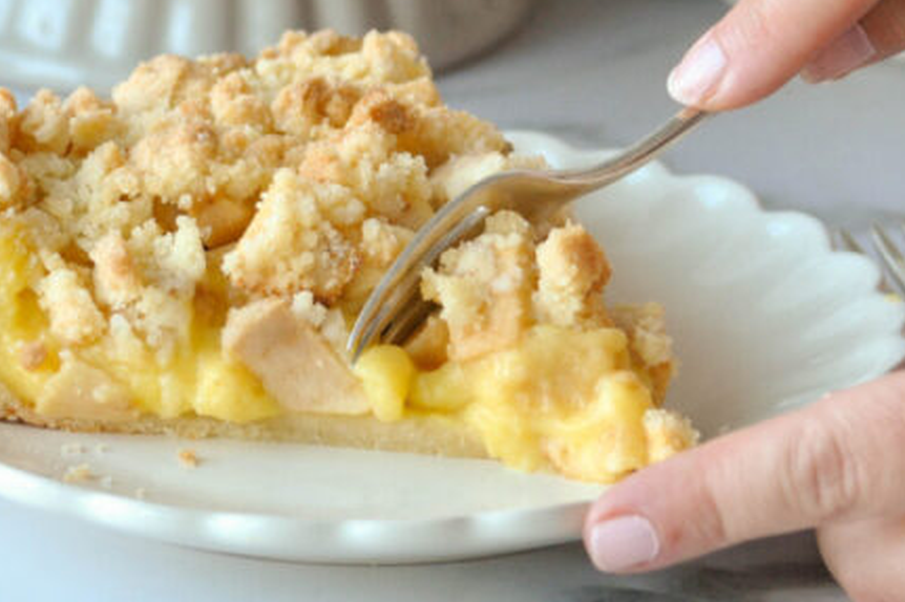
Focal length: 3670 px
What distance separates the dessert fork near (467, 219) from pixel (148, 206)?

About 2.2 inches

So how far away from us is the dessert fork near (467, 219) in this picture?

About 24.6 inches

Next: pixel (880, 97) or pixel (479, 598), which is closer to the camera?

Pixel (479, 598)

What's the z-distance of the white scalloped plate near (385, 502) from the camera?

About 23.7 inches

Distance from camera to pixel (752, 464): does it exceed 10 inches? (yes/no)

Yes

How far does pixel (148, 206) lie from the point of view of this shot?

About 24.9 inches

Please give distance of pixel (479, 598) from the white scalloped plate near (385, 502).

About 0.9 inches

